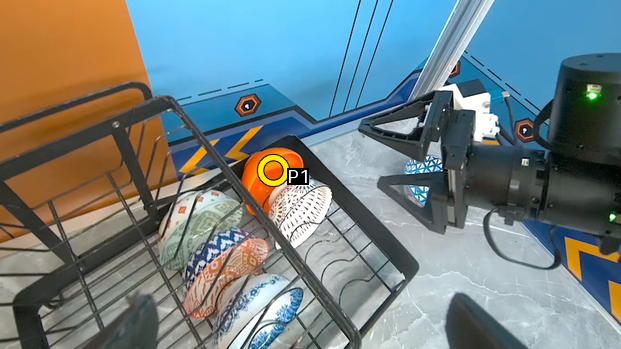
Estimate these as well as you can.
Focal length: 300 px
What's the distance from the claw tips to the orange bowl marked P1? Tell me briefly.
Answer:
That's about 36 cm.
